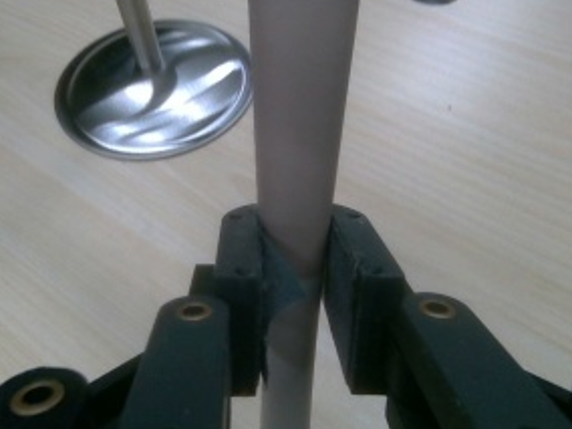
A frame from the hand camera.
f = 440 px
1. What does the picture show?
A dark robotic gripper holds a pale grey rod above a light wood-grain surface, with a shiny metal disc and attached post behind it.
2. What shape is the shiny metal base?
The shiny metal base is round, like a disc.
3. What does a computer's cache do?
A cache stores frequently used data so that it can be accessed more quickly.
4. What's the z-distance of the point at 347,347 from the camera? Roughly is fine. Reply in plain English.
I'd say 83 millimeters.
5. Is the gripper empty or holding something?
Holding
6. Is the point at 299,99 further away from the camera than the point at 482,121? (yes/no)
no
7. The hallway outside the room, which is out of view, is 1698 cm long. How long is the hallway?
The hallway is 1698 cm long.
